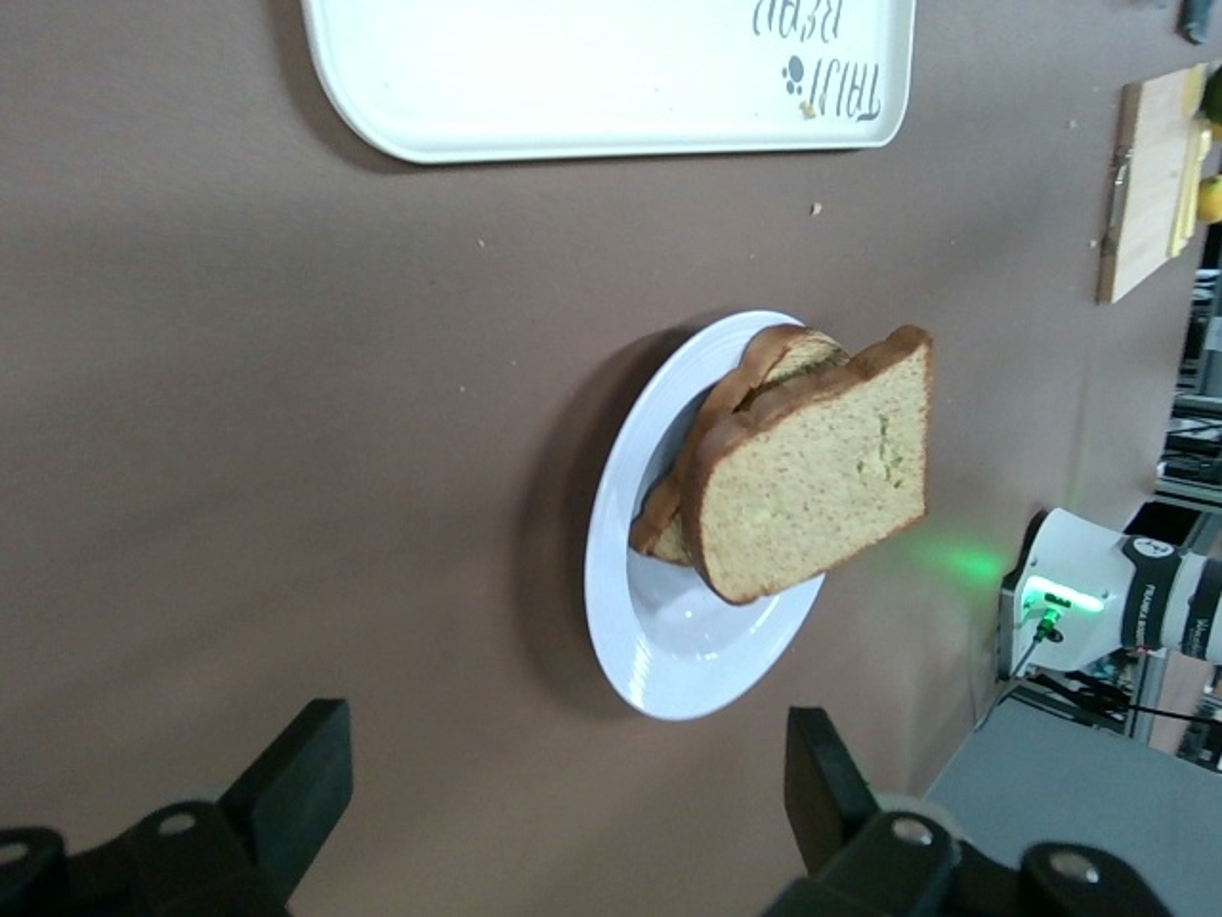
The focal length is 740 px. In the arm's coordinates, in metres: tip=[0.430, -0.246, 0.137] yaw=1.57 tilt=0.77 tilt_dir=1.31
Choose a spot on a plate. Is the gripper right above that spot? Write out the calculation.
Plate: pixel (680, 650)
Spot straight below the gripper: (313, 566)
Offset right in the image ≈ 0.179 m
Offset up in the image ≈ -0.098 m
Image right, in the arm's axes = (cos(yaw), sin(yaw)) = (cos(1.57), sin(1.57)) = (0.001, 1.000)
Image up, in the arm's axes = (-sin(yaw), cos(yaw)) = (-1.000, 0.001)
Move = offset right · image right + offset up · image up = 0.179 · (0.001, 1.000) + (-0.098) · (-1.000, 0.001) = (0.098, 0.179) m
Target = tip + move = (0.430, -0.246) + (0.098, 0.179) = (0.528, -0.067) m
Length of the move = √(0.098² + 0.179²) = 0.204 m
Lined up (within 0.02 m)? 0.204 ≥ 0.02, so no
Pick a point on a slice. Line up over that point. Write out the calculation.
Slice: pixel (804, 478)
Spot straight below the gripper: (313, 566)
Offset right in the image ≈ 0.207 m
Offset up in the image ≈ 0.003 m
Image right, in the arm's axes = (cos(yaw), sin(yaw)) = (cos(1.57), sin(1.57)) = (0.001, 1.000)
Image up, in the arm's axes = (-sin(yaw), cos(yaw)) = (-1.000, 0.001)
Move = offset right · image right + offset up · image up = 0.207 · (0.001, 1.000) + 0.003 · (-1.000, 0.001) = (-0.003, 0.207) m
Target = tip + move = (0.430, -0.246) + (-0.003, 0.207) = (0.427, -0.039) m
Length of the move = √((-0.003)² + 0.207²) = 0.207 m
Lined up already (within 0.02 m)? 0.207 ≥ 0.02, so no
